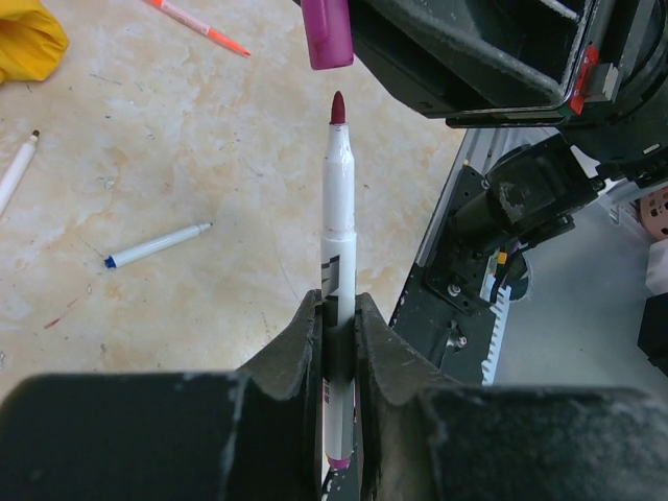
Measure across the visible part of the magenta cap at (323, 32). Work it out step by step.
True size: about 1.0 cm
Edge pixels: (306, 35), (349, 30)
Apparent size = sqrt((349 - 306)^2 + (35 - 30)^2) = 43 px
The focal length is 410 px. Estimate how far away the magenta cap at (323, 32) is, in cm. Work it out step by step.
Depth = focal length * true size / apparent size = 410 * 1.0 / 43 = 9.5 cm
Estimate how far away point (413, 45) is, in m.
0.119
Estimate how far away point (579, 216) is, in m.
0.620
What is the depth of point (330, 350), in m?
0.121
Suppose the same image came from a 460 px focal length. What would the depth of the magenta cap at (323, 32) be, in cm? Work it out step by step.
Depth = focal length * true size / apparent size = 460 * 1.0 / 43 = 10.7 cm
